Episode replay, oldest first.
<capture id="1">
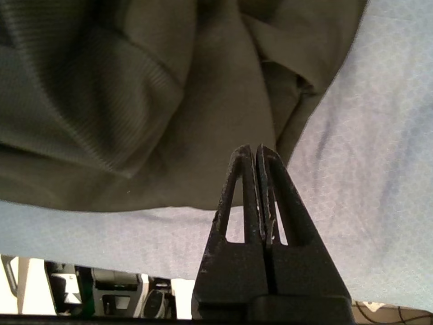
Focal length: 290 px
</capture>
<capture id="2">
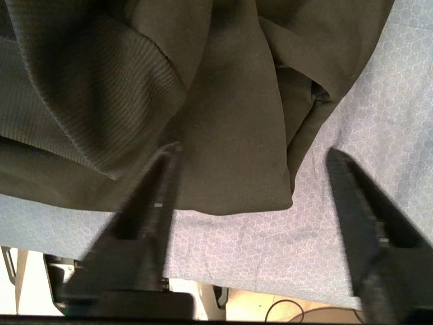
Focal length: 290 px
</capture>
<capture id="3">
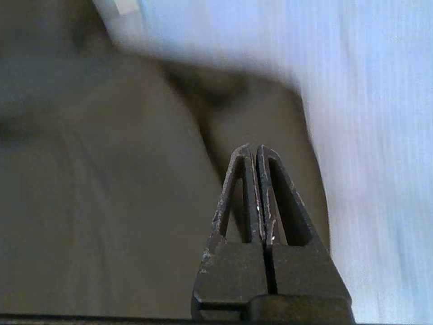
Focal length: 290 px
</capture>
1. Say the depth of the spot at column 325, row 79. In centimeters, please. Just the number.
23.2
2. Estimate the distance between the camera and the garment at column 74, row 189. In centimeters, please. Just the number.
22.6
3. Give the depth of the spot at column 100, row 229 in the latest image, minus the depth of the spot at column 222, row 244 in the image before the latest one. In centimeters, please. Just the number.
-6.8
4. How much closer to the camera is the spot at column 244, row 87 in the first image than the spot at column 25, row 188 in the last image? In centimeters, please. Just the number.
3.8
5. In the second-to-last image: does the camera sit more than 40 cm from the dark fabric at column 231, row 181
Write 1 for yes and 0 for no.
0
